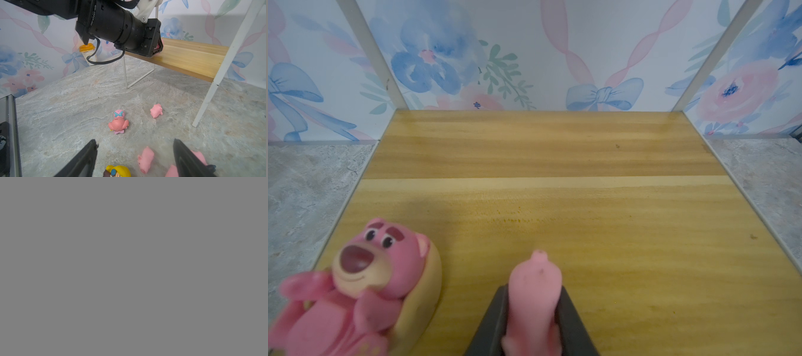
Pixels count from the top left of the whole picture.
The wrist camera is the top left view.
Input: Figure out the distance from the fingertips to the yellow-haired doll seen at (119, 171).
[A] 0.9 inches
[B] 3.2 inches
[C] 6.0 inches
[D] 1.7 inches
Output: [C]
